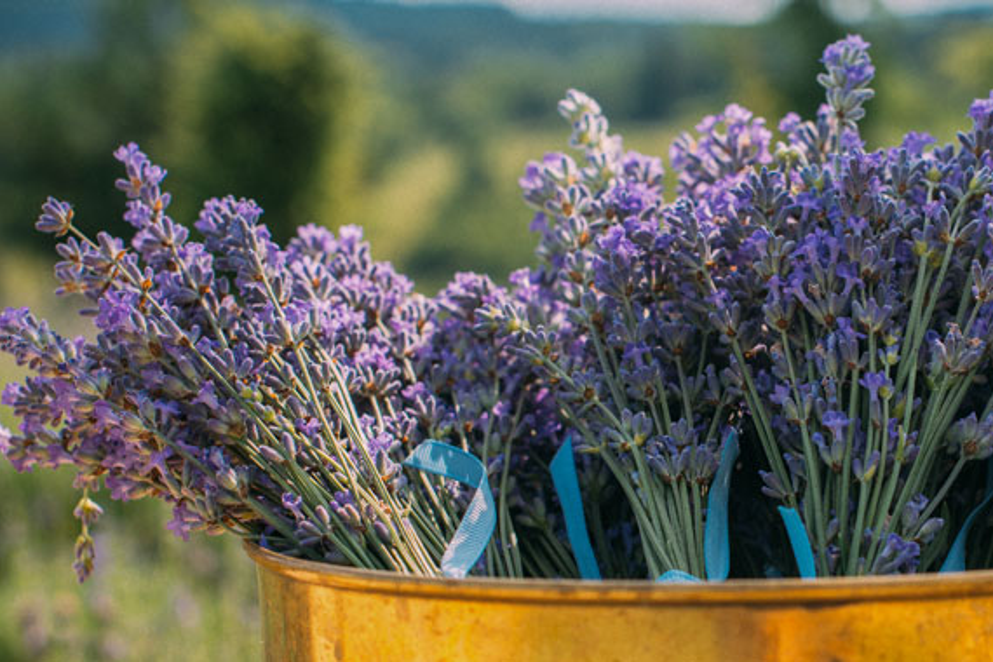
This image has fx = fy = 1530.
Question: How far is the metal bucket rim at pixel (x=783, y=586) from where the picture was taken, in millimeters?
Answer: 515 mm.

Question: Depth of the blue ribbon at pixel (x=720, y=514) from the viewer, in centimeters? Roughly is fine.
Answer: 63 cm.

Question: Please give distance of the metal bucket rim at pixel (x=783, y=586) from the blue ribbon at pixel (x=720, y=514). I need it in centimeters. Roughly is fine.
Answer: 11 cm.

